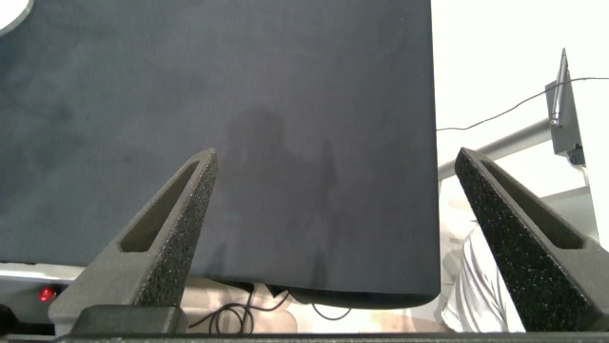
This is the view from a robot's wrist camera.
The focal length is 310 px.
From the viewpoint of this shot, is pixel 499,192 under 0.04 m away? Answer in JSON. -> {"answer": false}
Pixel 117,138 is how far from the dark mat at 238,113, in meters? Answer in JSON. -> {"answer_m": 0.127}
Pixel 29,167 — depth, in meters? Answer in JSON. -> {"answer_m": 0.290}
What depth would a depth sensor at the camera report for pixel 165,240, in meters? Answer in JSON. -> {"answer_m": 0.080}
